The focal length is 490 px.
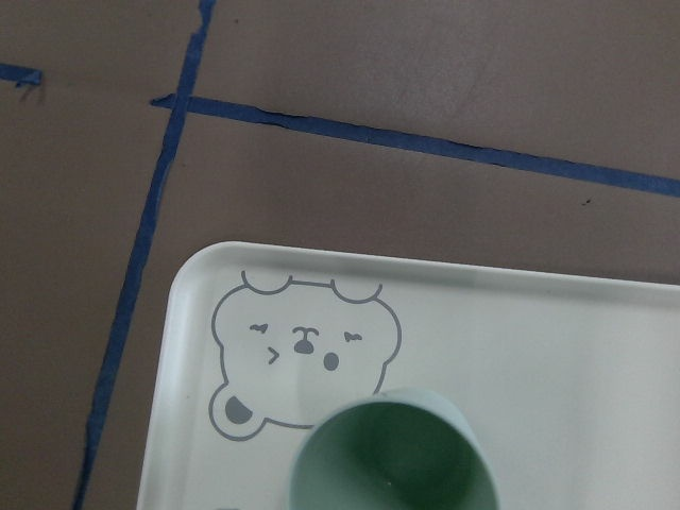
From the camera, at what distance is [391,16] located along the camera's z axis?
297 millimetres

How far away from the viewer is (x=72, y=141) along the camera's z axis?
0.288 meters

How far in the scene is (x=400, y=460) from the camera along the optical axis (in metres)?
0.257

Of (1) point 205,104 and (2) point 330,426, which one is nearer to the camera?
(2) point 330,426

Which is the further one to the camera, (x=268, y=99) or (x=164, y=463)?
(x=268, y=99)

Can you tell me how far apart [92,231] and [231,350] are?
10.5 cm

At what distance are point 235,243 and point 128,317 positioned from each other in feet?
0.236

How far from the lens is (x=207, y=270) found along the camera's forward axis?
0.270 m

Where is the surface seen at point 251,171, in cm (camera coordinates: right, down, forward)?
(-5.2, -4.7, 28.4)

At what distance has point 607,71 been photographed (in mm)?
289

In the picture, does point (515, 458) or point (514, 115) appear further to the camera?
point (514, 115)

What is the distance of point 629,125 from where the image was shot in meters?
0.284

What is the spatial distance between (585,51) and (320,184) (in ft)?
0.581

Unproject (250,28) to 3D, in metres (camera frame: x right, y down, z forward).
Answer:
(-0.055, -0.137, 0.298)

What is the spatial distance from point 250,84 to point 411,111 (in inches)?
3.82

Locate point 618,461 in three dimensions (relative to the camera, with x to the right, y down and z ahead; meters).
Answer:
(0.144, 0.108, 0.255)

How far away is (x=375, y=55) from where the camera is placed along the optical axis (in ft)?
0.963

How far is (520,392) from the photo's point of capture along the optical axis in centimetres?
26.1

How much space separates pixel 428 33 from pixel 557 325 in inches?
7.30

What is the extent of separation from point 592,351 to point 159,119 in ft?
0.906

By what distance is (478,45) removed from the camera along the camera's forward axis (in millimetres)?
293
